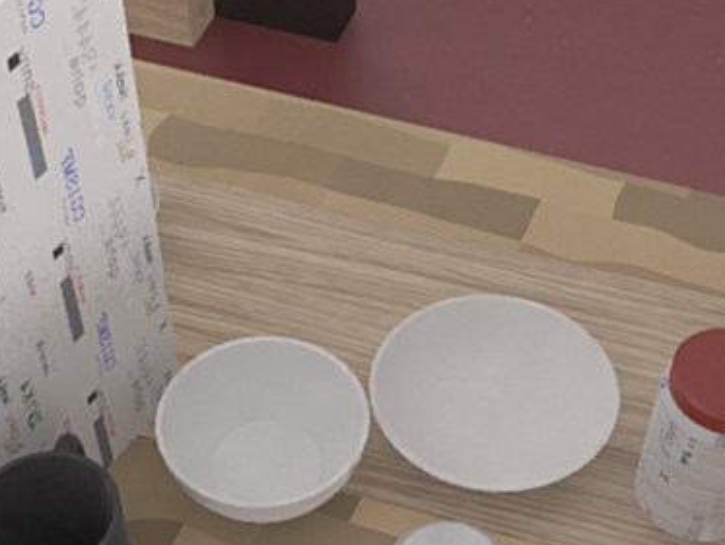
The jar at (714, 433) has a depth from the camera of 675 millimetres.
Checking the spot at pixel (74, 222) against the spot at pixel (150, 372), the farther from the camera turns out to be the spot at pixel (150, 372).
The estimated depth of the spot at pixel (154, 191) from the camera is 877 millimetres.
The spot at pixel (362, 347) has a depth from the camera of 834 millimetres.
The spot at pixel (16, 532) has a depth from the camera of 669 millimetres.
Of the two, the spot at pixel (16, 211) and the spot at pixel (238, 209), the farther is the spot at pixel (238, 209).
Straight-line distance, the jar at (714, 433) to the spot at pixel (154, 191): 388 millimetres.
Straight-line distance, the spot at pixel (150, 372) to the spot at pixel (16, 211): 188 millimetres.
